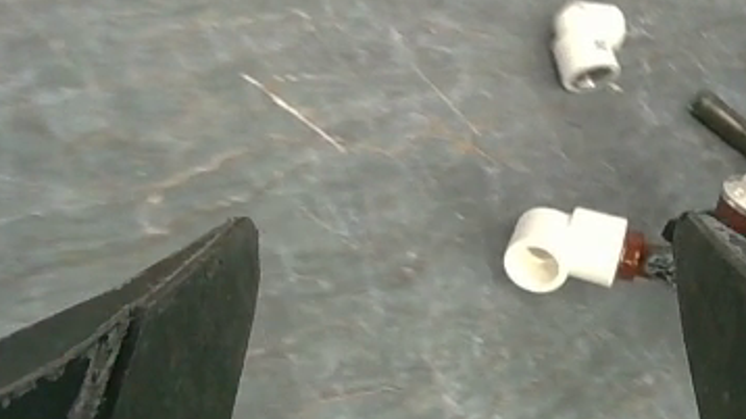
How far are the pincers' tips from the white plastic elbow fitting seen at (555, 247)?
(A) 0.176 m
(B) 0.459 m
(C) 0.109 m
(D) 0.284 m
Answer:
D
